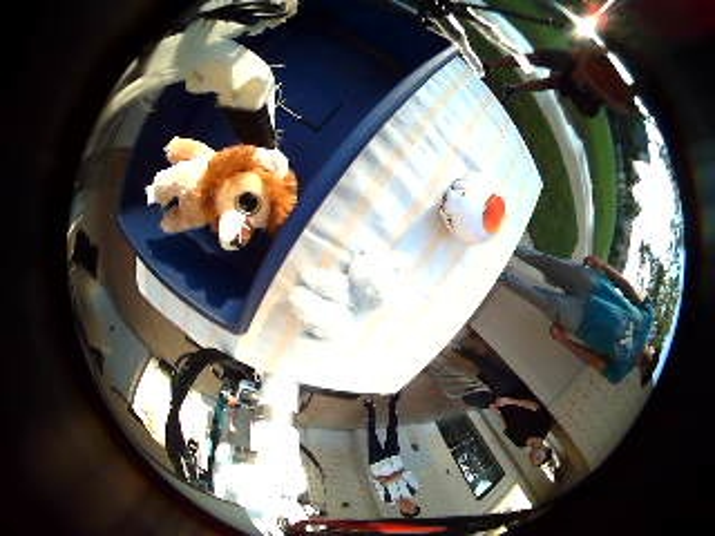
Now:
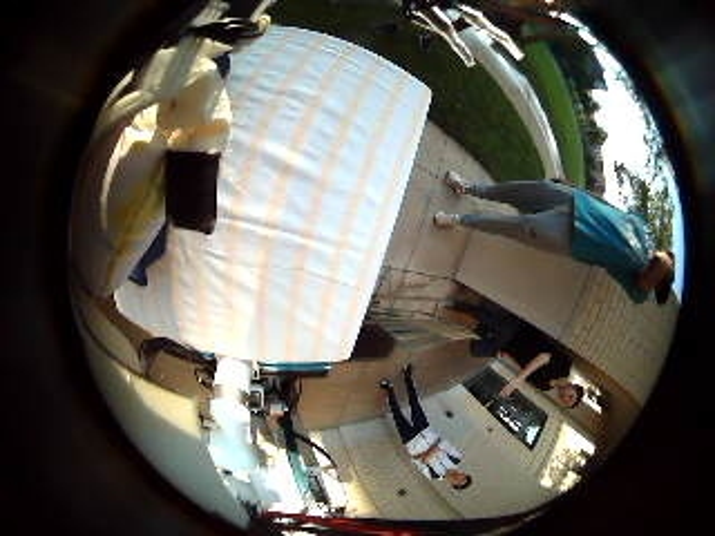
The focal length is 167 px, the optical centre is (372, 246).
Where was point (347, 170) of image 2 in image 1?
[478, 250]
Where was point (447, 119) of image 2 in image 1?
hidden
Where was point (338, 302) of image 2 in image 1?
[419, 351]
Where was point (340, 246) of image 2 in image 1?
[446, 310]
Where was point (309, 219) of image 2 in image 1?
[437, 286]
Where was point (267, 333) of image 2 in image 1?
[345, 368]
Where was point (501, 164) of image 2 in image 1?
[543, 227]
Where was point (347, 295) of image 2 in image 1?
[428, 347]
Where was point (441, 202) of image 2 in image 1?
hidden
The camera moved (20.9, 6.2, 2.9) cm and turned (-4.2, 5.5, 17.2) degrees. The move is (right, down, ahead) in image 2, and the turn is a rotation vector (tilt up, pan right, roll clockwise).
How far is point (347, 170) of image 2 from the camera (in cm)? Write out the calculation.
Match in image 1: (478, 250)
Lens distortion: too large to triangulate
Depth ~ 27.4 cm
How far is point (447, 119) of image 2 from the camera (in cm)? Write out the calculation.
Match in image 1: hidden, so can't triangulate
Depth ~ 109.7 cm
